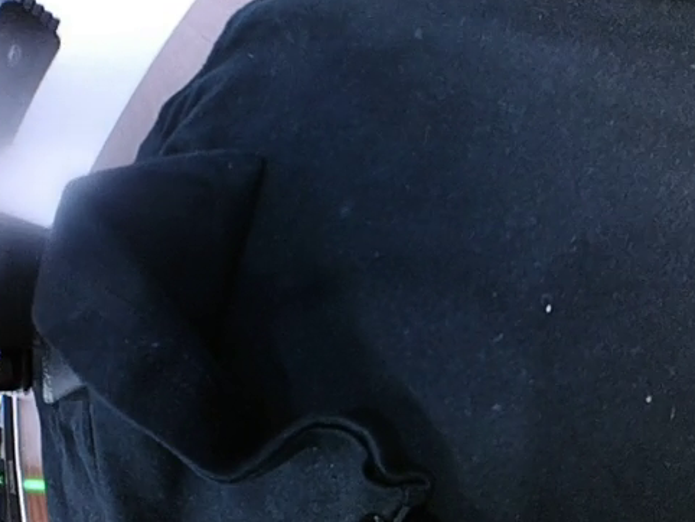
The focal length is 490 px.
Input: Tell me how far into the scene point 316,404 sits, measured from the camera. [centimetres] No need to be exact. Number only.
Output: 12
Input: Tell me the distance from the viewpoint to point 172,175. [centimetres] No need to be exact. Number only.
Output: 14
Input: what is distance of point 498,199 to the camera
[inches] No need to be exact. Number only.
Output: 4
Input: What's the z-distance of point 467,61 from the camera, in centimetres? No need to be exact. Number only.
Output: 12
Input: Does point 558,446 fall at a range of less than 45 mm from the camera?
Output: No
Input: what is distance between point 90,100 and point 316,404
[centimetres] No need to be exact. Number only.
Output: 37
